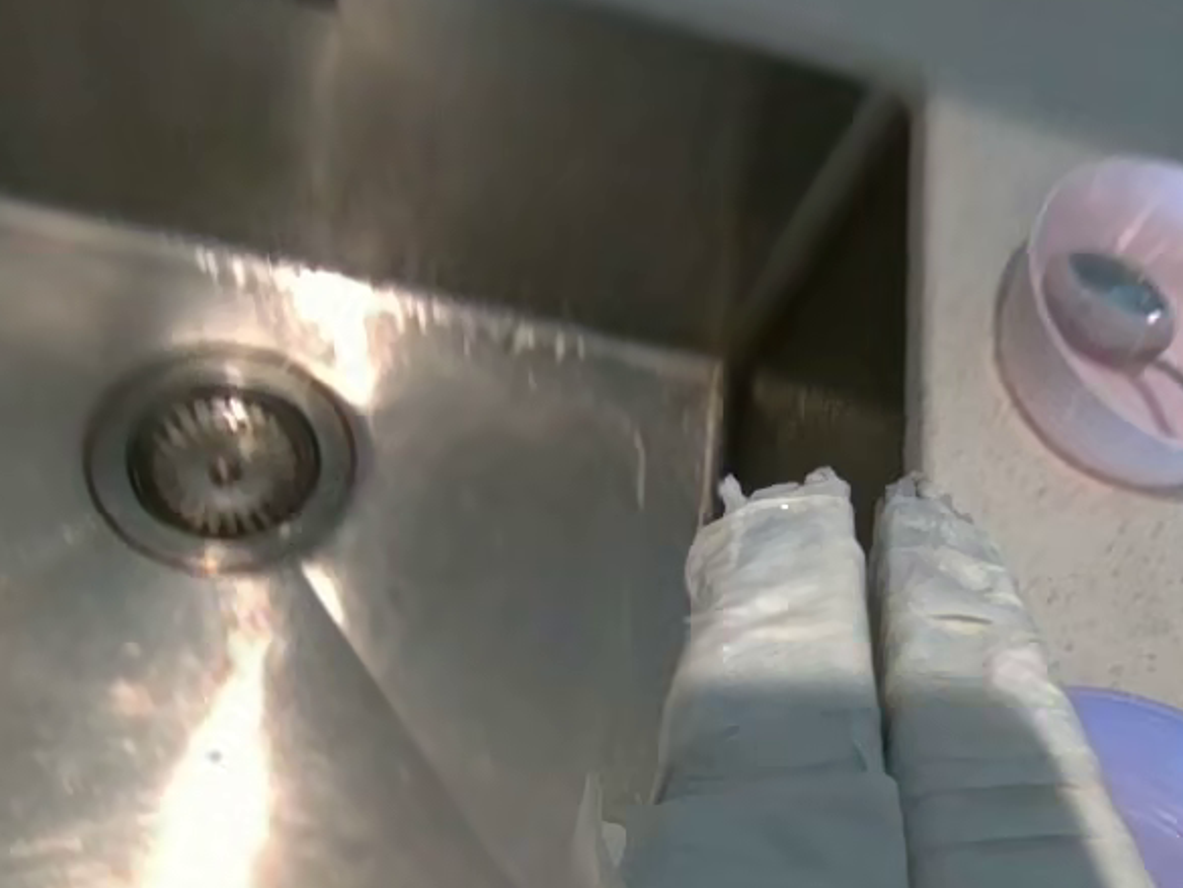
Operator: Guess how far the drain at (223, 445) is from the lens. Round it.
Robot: 64 centimetres
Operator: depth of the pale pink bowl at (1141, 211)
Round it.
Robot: 51 centimetres
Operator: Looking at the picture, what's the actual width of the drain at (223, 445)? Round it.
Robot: 12 centimetres
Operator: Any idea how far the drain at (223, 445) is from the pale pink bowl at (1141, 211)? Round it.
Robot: 44 centimetres
